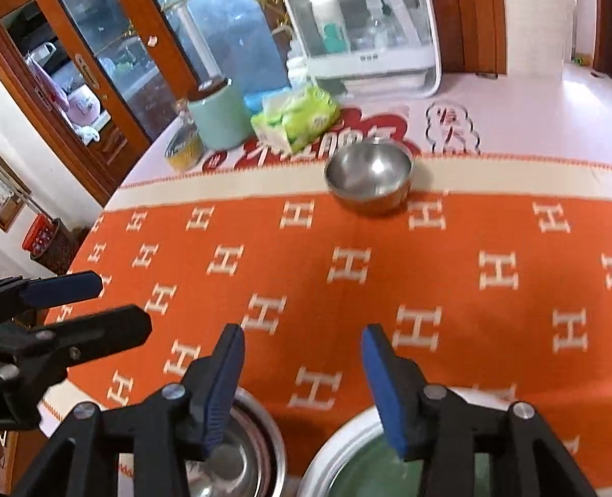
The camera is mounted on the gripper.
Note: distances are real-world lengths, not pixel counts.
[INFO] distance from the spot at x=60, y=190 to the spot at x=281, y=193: 1532 mm
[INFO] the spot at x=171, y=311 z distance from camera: 396 mm
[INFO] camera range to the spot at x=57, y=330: 88 mm
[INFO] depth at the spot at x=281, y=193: 469 mm
